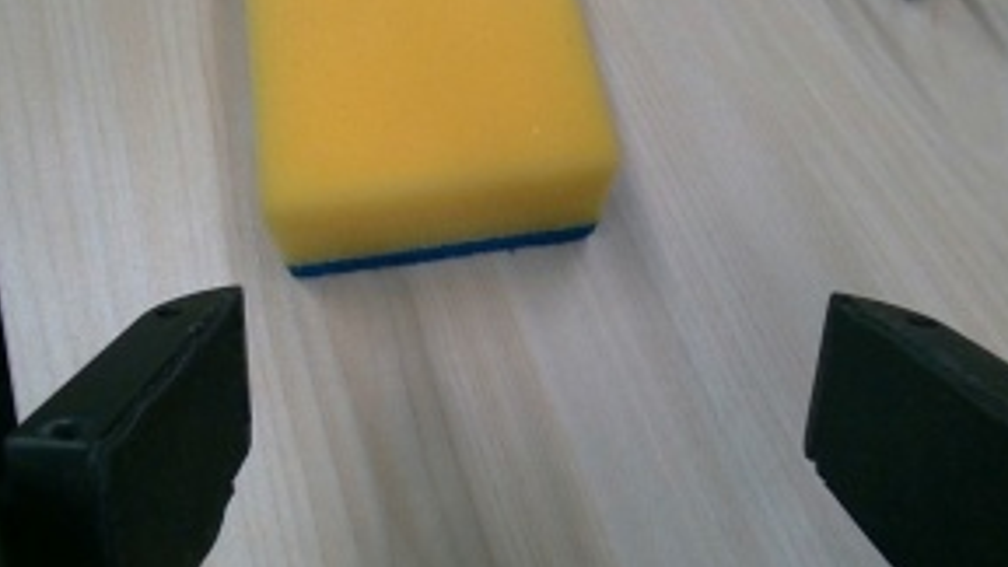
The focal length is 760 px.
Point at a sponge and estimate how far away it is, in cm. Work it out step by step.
Location: (414, 47)
Edges: (253, 66), (588, 40)
Apparent size = sqrt((588 - 253)^2 + (66 - 40)^2) = 336 px
Actual size ≈ 6.8 cm
Depth = focal length * actual size / apparent size = 760 * 6.8 / 336 = 15.4 cm
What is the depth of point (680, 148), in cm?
18.3
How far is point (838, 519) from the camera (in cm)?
15.2
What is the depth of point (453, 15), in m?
0.156
